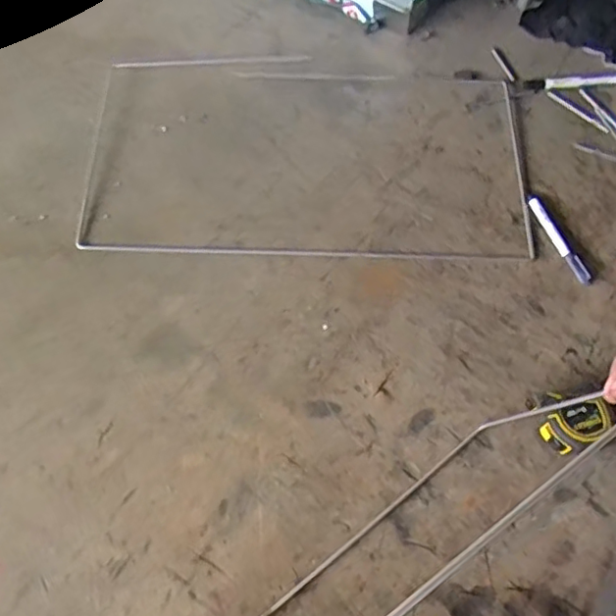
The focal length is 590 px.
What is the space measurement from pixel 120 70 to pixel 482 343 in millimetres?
609

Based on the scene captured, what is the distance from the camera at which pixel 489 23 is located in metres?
0.907

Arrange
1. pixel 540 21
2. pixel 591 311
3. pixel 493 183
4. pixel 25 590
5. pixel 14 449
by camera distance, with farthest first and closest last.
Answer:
1. pixel 540 21
2. pixel 493 183
3. pixel 591 311
4. pixel 14 449
5. pixel 25 590

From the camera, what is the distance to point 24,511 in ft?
1.904

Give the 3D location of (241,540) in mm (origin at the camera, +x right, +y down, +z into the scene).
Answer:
(-64, 225, 570)

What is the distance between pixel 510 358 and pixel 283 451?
0.274 meters

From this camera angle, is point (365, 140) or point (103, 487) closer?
point (103, 487)

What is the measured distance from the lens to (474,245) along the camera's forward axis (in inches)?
28.54

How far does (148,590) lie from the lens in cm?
55.2

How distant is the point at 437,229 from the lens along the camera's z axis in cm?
73.3

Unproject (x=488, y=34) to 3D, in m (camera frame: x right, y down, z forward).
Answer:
(0.274, -0.414, 0.893)

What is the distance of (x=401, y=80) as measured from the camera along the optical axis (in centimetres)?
83.7

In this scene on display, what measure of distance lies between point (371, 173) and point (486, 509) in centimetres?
42.6

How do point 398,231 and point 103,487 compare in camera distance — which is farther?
point 398,231

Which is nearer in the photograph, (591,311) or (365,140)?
(591,311)

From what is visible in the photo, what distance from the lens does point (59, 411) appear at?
0.622 m

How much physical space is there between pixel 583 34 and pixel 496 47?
128mm

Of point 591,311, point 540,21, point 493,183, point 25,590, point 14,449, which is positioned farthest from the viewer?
point 540,21

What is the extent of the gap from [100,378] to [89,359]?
25mm

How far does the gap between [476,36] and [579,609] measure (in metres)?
0.770

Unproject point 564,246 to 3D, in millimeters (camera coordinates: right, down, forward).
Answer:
(312, -75, 718)

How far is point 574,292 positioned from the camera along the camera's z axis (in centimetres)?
69.7

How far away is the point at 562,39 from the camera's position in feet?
2.903
